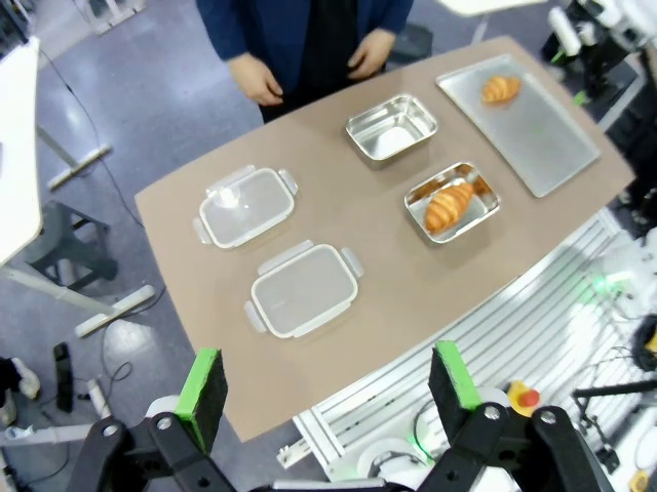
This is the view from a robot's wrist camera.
1. In this picture, how far from the camera is the croissant at (502, 90)?
(A) 83.0 cm (B) 50.4 cm
A
2. Tell me the distance between the camera and the surface at (563, 273).
(A) 146.6 cm (B) 84.9 cm
B
3. Guess how far the surface at (90, 402) is from the lens.
(A) 40.7 cm (B) 77.0 cm (C) 275.2 cm (D) 145.5 cm
D
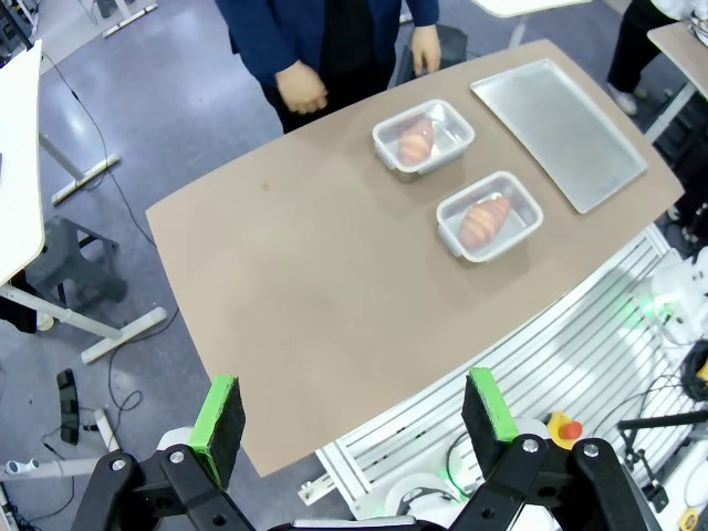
4. In this picture, how far from the camera is the surface at (602, 429)?
(A) 74.2 cm (B) 125.9 cm (C) 43.8 cm (D) 25.8 cm
A
5. Tell me the distance between the camera and the perforated metal tray at (559, 131).
(A) 84.1 cm (B) 183.9 cm
A
6. Guess how far the surface at (682, 224) is from the lens.
(A) 171.5 cm (B) 1318.4 cm (C) 668.0 cm (D) 338.5 cm
A
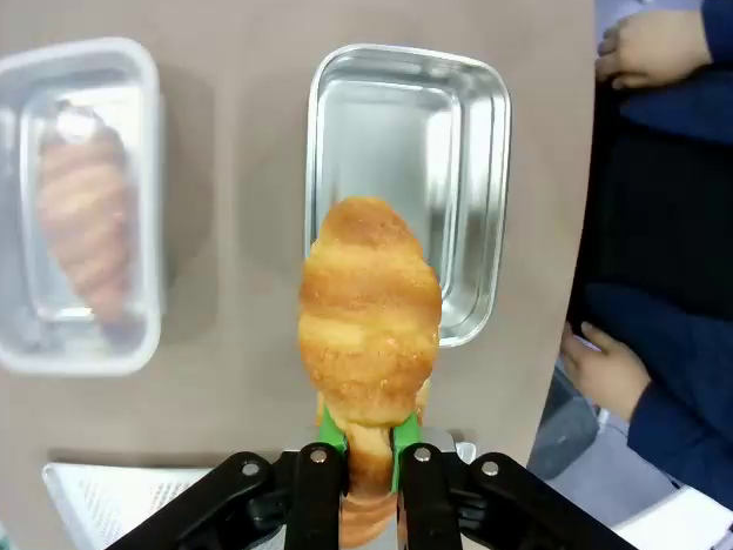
7. In this picture, how far from the camera is the golden croissant-shaped bread at (370, 310)?
(A) 28.9 cm (B) 10.9 cm (C) 17.8 cm (D) 6.7 cm
B
8. Tell me the distance between the camera and the surface at (632, 520).
(A) 58.6 cm (B) 40.3 cm
A
9. Guess how far the surface at (647, 261) is from the lens.
(A) 17.0 cm (B) 8.0 cm (C) 36.3 cm (D) 3.8 cm
C
